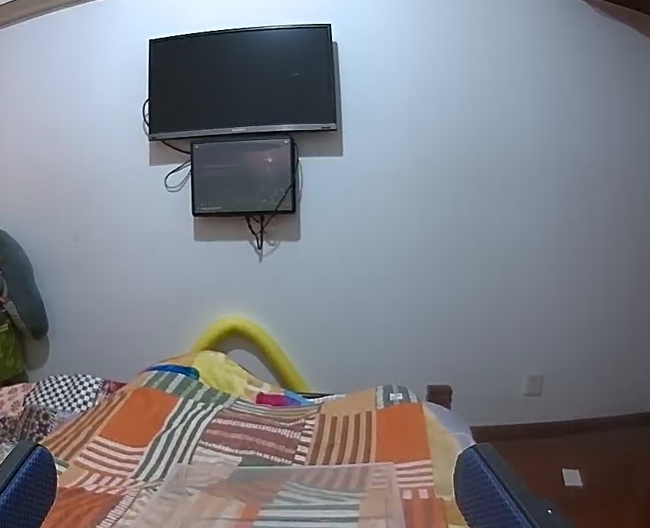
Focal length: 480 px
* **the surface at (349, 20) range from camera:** 174 cm
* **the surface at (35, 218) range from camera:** 177 cm
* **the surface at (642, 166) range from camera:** 180 cm
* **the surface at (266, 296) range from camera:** 182 cm
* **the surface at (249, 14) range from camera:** 173 cm
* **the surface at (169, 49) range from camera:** 166 cm
